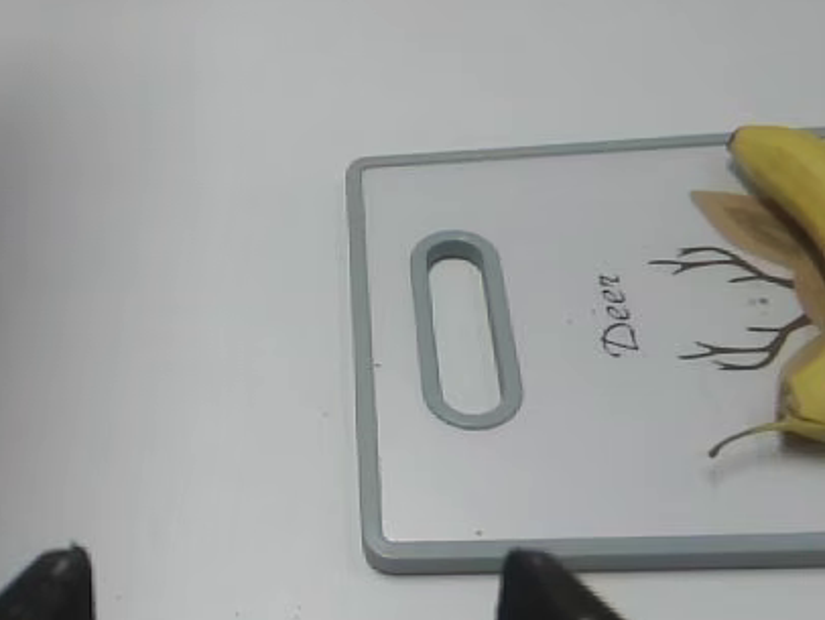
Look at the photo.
Would you mind estimating how wide the grey slot handle is? approx. 4.0 cm
Check which of the grey slot handle and the cutting board is farther from the camera. the grey slot handle
Calculate the distance from the cutting board at (541, 409) to the grey slot handle at (441, 246). approx. 9.9 cm
